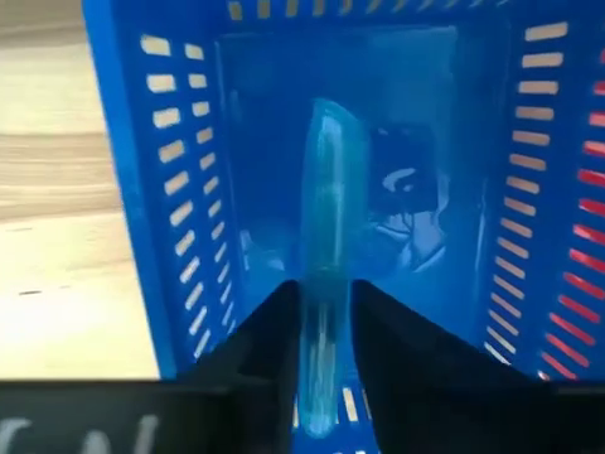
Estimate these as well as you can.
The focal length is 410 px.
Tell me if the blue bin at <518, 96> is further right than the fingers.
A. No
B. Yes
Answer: B
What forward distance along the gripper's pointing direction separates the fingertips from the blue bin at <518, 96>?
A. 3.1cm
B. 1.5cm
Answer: A
